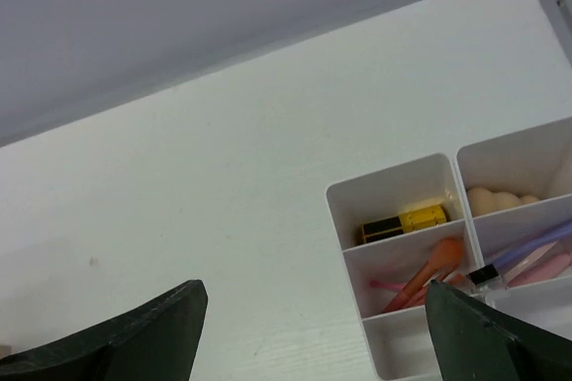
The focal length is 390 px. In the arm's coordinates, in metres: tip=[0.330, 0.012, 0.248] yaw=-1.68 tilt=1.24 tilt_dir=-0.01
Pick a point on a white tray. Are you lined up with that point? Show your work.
White tray: at (552, 160)
Where the gripper would land if it went straight down: (390, 345)
Gap right in the image: about 0.146 m
Gap up in the image: about 0.127 m
Image right, in the arm's axes = (cos(yaw), sin(yaw)) = (cos(-1.68), sin(-1.68)) = (-0.109, -0.994)
Image up, in the arm's axes = (-sin(yaw), cos(yaw)) = (0.994, -0.109)
Move = gap right * image right + gap up * image up = 0.146 * (-0.109, -0.994) + 0.127 * (0.994, -0.109) = (0.110, -0.159) m
Goal = tip + move = (0.330, 0.012) + (0.110, -0.159) = (0.440, -0.147) m
Length of the move = sqrt(0.110^2 + (-0.159)^2) = 0.193 m
Lined up (within 0.02 m)? 0.193 >= 0.02, so no
